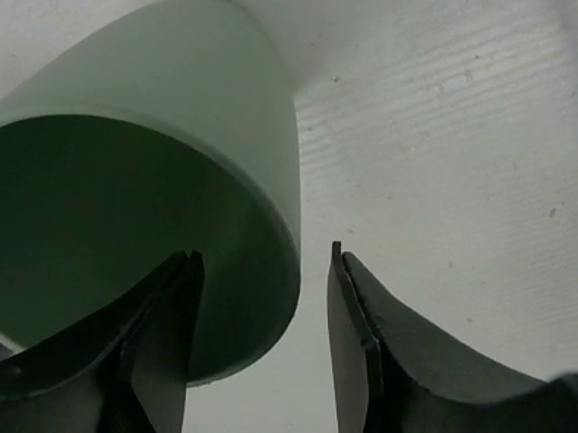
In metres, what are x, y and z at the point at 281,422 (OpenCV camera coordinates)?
(-0.004, 0.107, 0.300)

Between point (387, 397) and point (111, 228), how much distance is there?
11.2cm

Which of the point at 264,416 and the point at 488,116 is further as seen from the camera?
the point at 264,416

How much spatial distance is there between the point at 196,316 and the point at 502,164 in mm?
130

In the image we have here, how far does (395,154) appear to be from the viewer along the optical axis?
21.2 centimetres

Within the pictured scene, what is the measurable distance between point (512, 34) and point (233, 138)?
117 mm

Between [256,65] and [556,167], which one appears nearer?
[256,65]

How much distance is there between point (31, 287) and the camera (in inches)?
5.54

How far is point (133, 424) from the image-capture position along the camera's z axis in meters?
0.095

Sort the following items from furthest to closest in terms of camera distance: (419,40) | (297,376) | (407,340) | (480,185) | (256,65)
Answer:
(297,376) > (480,185) > (419,40) > (256,65) > (407,340)

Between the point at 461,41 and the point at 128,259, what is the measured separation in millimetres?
128

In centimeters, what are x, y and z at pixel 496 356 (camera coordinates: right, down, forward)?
(9.4, 6.3, 25.9)

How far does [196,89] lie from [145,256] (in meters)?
0.066

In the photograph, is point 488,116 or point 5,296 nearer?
point 5,296

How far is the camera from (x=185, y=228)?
182 millimetres

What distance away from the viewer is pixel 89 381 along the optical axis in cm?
7.6

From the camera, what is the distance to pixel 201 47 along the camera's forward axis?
148mm

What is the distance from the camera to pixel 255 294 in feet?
0.487

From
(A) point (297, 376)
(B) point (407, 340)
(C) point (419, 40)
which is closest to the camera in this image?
(B) point (407, 340)

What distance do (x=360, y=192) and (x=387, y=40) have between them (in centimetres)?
6.0

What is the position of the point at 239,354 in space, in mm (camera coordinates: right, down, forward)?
(-12, 33, 139)

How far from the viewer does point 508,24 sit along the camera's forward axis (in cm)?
18.3

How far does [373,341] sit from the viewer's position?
8.8 centimetres
